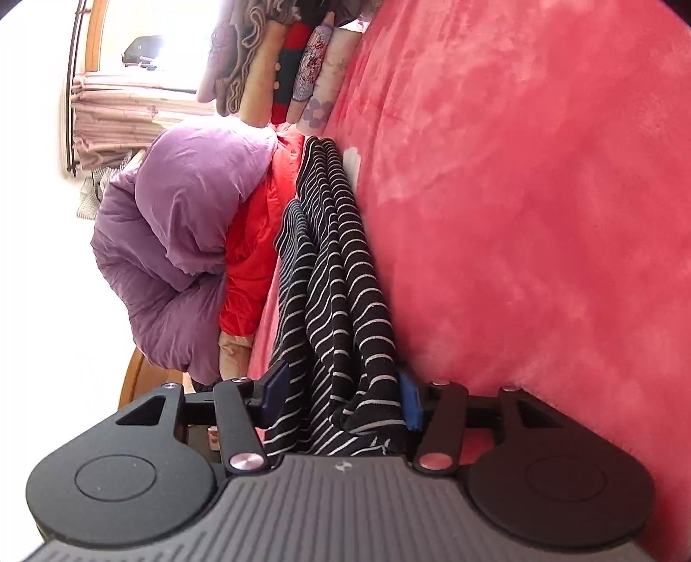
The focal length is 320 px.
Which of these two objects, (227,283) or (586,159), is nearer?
(586,159)

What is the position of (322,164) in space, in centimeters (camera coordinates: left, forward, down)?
(2.2, 32.3, -13.2)

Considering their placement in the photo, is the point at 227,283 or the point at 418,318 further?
the point at 227,283

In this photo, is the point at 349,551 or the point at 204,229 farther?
the point at 204,229

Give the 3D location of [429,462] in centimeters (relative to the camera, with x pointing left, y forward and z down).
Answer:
(-1.7, 5.6, 3.4)

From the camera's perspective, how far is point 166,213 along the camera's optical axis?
68.6 centimetres

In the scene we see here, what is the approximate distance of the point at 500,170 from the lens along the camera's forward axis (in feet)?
0.346

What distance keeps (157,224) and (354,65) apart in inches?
24.45

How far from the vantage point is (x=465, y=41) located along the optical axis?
127 mm

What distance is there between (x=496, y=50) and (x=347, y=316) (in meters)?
0.159

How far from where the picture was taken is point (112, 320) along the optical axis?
1504 mm

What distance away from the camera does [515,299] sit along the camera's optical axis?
0.312ft

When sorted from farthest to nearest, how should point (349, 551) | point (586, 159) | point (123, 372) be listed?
point (123, 372)
point (586, 159)
point (349, 551)

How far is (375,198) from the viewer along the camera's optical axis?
21.8 cm

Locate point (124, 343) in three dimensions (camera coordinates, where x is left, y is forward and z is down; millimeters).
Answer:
(1205, 1459, 291)

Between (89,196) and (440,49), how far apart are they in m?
2.737

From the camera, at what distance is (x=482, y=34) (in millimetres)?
113

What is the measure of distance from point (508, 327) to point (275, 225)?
66.4cm

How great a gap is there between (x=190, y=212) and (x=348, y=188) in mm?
560

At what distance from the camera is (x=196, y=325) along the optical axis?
33.91 inches

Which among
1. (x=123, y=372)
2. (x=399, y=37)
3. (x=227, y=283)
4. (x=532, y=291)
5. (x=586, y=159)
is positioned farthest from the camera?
(x=123, y=372)

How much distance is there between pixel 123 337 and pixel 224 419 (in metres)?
1.855

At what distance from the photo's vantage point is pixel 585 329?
0.222 feet
